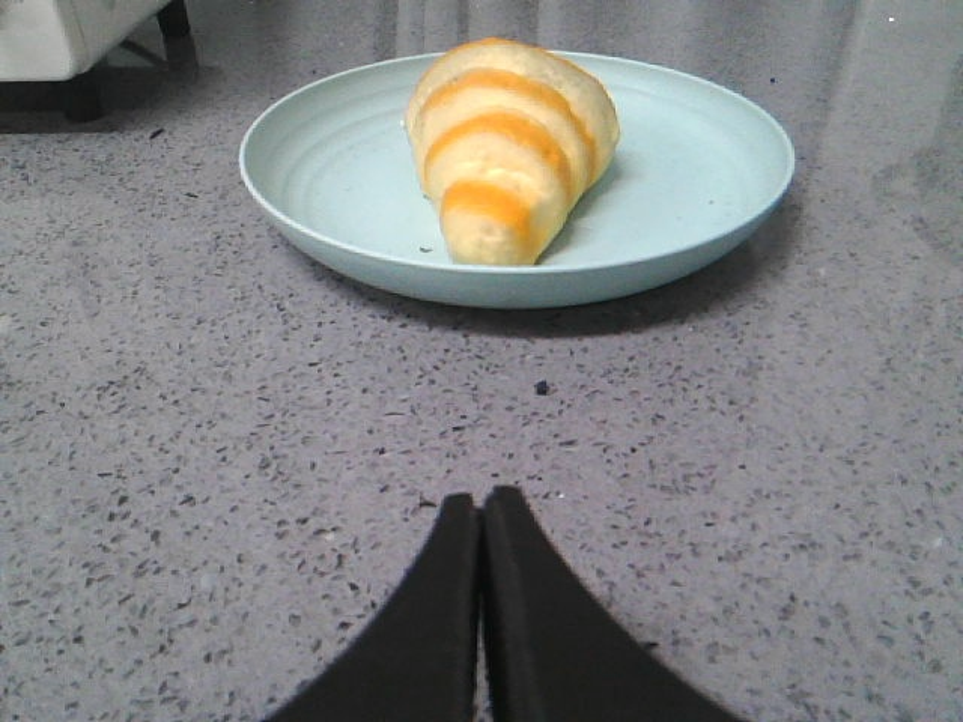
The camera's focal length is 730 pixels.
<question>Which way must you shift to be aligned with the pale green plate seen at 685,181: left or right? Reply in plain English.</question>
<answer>From the hand's current position, the pale green plate seen at 685,181 is to the right.</answer>
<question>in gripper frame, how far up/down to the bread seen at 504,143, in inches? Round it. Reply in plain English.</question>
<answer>The up/down offset of the bread seen at 504,143 from the tool axis, in gripper coordinates, is 2 inches up.</answer>
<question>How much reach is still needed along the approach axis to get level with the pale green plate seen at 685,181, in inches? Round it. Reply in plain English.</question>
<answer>The approach-axis offset between the TCP and the pale green plate seen at 685,181 is 8 inches.</answer>
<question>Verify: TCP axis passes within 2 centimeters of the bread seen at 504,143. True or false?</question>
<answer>False.</answer>
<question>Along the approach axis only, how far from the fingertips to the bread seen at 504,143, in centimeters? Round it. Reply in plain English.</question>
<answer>Measured along the approach axis, the fingertips are short of the bread seen at 504,143 by 16 centimeters.</answer>
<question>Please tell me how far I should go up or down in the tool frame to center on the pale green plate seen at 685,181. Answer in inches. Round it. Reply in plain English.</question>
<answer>The up/down offset of the pale green plate seen at 685,181 from the tool axis, in the gripper frame, is 1 inch up.</answer>
